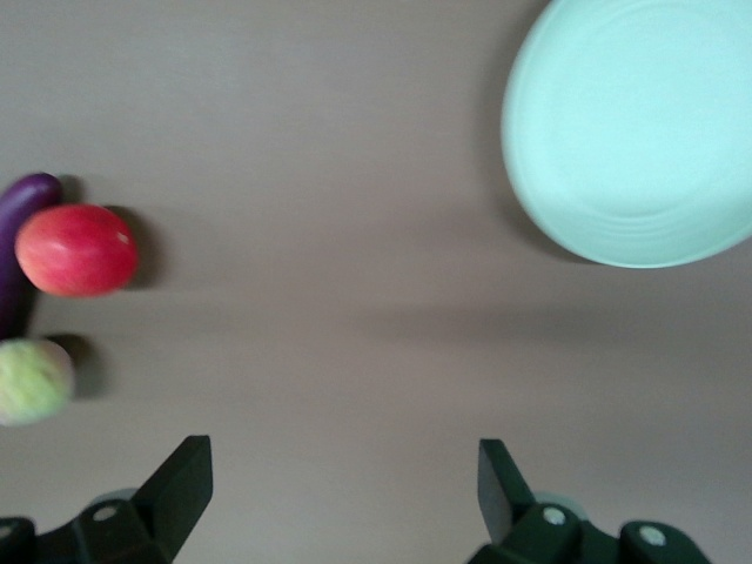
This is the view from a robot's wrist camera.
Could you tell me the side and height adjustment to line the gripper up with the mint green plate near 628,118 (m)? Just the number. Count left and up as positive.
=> -0.20, +0.16
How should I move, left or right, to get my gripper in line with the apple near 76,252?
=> left
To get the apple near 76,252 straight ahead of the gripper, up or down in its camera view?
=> up
